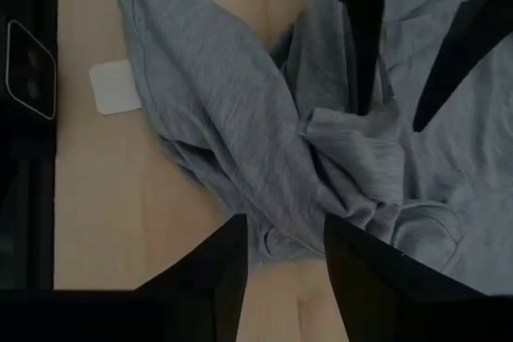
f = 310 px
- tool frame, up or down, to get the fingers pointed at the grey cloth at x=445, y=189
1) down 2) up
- 1)
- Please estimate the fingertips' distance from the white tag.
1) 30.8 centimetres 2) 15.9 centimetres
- 2)
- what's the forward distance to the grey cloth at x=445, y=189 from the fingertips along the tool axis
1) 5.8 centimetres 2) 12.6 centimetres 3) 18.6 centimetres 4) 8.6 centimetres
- 2)
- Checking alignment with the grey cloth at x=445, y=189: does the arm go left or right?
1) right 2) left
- 1)
